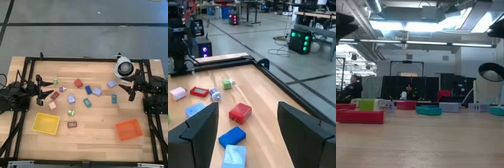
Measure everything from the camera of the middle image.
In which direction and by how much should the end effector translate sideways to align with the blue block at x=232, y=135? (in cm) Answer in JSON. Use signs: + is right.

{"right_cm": -1.9}

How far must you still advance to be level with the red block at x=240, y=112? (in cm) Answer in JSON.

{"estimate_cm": 27.8}

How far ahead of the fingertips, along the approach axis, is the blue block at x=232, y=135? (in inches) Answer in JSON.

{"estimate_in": 8.1}

